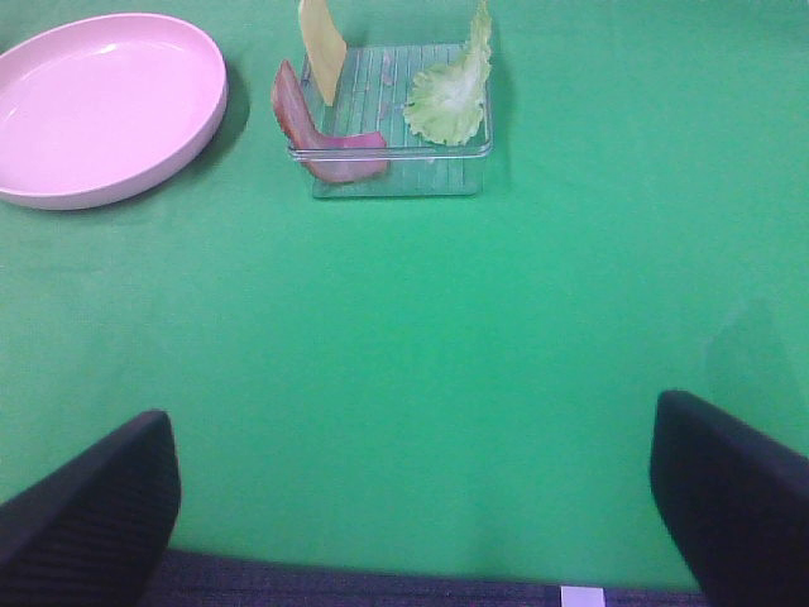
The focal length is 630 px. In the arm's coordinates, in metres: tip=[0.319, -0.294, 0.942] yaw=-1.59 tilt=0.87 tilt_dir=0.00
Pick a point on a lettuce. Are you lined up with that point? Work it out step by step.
Lettuce: at (443, 113)
Spot straight below the gripper: (404, 560)
Gap right in the image ≈ 0.030 m
Gap up in the image ≈ 0.314 m
Image right, in the arm's axes = (cos(yaw), sin(yaw)) = (cos(-1.59), sin(-1.59)) = (-0.019, -1.000)
Image up, in the arm's axes = (-sin(yaw), cos(yaw)) = (1.000, -0.019)
Move = gap right * image right + gap up * image up = 0.030 * (-0.019, -1.000) + 0.314 * (1.000, -0.019) = (0.313, -0.036) m
Target = tip + move = (0.319, -0.294) + (0.313, -0.036) = (0.632, -0.330) m
Distance to move = sqrt(0.313^2 + (-0.036)^2) = 0.315 m
Lined up (within 0.02 m)? 0.315 >= 0.02, so no
